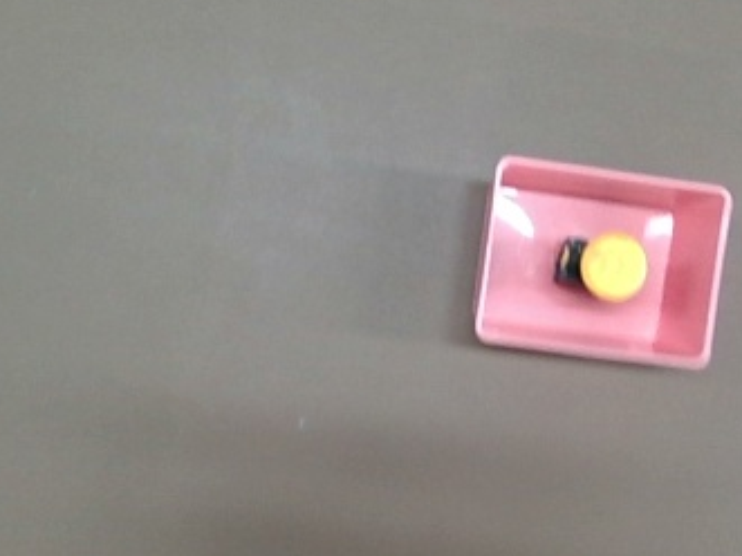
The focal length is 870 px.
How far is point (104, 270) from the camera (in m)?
0.57
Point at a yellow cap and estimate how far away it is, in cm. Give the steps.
Location: (615, 263)
Endpoints: (614, 234), (614, 301)
Span in pixels = 301 - 234 = 67 px
True span ≈ 3.9 cm
Distance from the camera = focal length · true span / span in pixels = 870 · 3.9 / 67 = 50.6 cm
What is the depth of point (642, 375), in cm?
59.3
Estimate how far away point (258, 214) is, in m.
0.57
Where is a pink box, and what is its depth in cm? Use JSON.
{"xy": [545, 202], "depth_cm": 58.1}
